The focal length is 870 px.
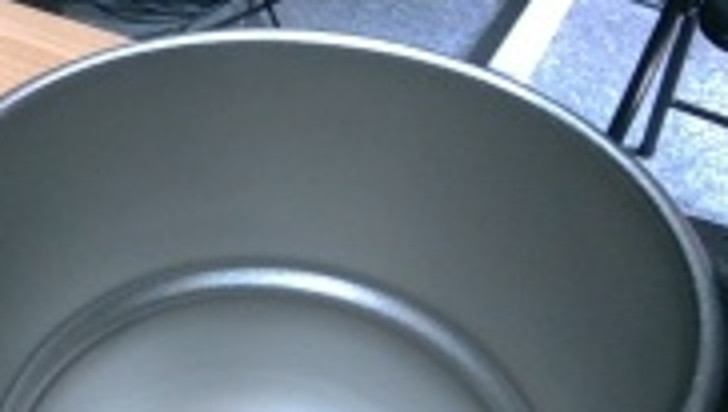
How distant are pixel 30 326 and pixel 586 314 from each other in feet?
0.212

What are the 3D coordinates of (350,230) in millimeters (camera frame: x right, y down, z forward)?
(-2, 3, 122)

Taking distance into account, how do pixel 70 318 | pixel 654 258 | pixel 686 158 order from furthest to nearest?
1. pixel 686 158
2. pixel 70 318
3. pixel 654 258

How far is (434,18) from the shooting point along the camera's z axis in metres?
1.774

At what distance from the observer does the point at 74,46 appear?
46.4cm

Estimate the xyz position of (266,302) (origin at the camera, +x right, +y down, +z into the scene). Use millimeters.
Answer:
(-15, 14, 128)

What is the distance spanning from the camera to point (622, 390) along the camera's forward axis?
0.094 meters

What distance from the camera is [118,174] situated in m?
0.106

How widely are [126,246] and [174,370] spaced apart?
0.023 metres

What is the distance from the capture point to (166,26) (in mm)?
1612

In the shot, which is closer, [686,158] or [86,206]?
[86,206]

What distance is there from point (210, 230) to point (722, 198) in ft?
4.631

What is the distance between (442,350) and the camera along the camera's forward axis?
0.122 m

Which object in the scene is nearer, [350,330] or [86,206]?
[86,206]

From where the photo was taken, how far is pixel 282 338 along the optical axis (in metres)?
0.130

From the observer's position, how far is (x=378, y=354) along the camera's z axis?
12.8 cm

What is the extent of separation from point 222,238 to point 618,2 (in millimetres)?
1862

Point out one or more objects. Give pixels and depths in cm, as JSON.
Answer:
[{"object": "steel cup", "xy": [294, 354], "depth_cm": 13.0}]
